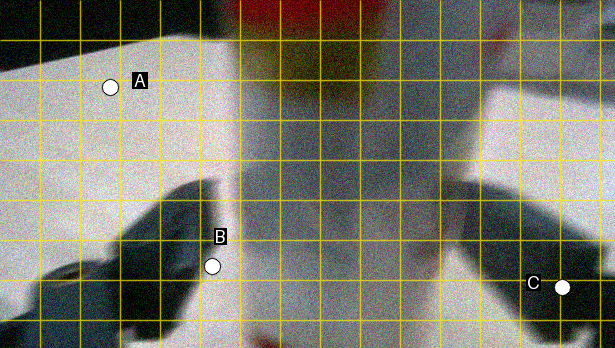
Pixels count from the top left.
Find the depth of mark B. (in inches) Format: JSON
{"answer_in": 7.0}

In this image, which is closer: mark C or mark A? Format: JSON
{"answer": "mark C"}

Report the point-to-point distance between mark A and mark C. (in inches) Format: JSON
{"answer_in": 18.1}

